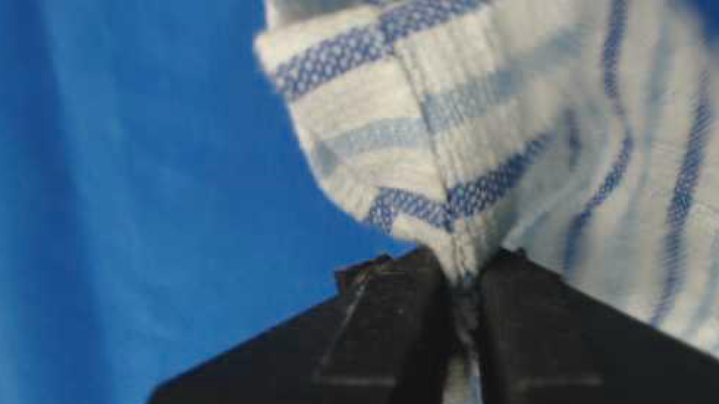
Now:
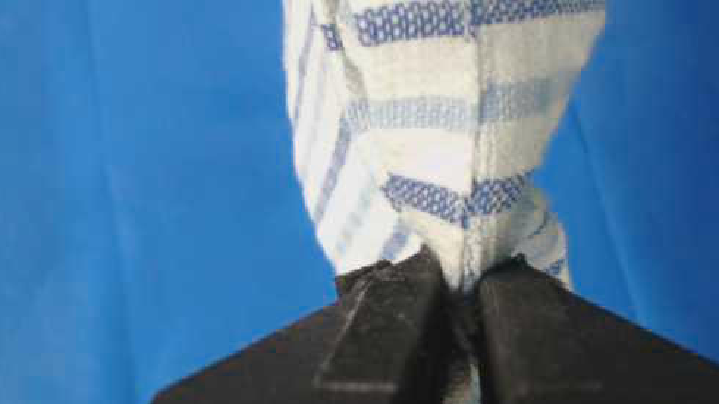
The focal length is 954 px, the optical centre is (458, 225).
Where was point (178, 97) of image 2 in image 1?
out of view
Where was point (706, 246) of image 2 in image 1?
out of view
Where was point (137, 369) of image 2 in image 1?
[73, 15]
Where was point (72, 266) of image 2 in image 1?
out of view
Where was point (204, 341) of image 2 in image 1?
out of view
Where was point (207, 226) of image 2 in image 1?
out of view
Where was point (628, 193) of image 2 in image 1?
out of view
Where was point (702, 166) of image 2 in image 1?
out of view
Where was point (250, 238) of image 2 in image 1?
out of view
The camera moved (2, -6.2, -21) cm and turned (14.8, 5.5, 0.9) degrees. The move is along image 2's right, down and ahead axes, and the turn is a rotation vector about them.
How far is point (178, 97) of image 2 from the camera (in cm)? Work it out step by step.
In image 1: out of view, so can't triangulate
Estimated depth: about 56.4 cm
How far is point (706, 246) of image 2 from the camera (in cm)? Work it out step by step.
In image 1: out of view, so can't triangulate
Estimated depth: about 55.5 cm
